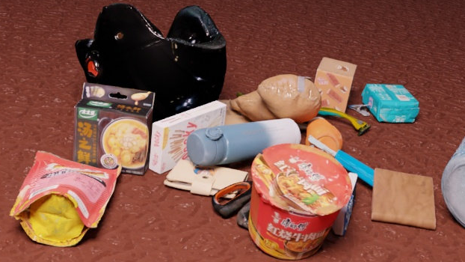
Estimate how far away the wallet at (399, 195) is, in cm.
109.4
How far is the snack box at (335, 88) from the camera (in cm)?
145.8
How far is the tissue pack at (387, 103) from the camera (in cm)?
149.1
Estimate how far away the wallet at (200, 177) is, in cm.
108.2
